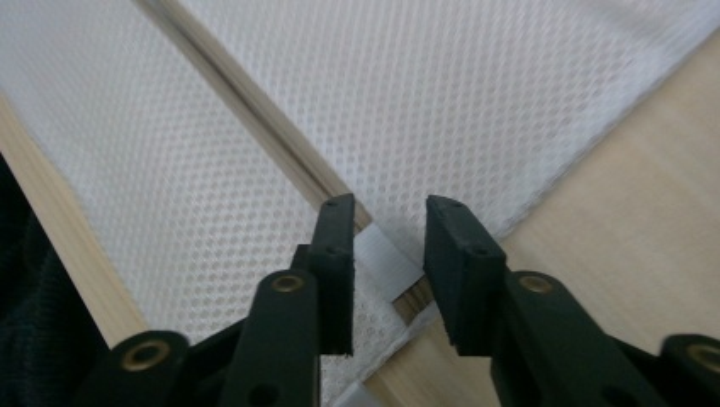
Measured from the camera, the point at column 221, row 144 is 14.2 centimeters away.
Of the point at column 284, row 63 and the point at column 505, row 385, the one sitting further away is the point at column 284, row 63.
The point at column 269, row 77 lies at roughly 14.4 centimeters from the camera.
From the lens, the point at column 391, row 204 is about 12.4 centimeters away.
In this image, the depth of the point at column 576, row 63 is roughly 12.5 centimeters.
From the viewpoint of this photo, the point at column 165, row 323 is 11.5 centimeters away.
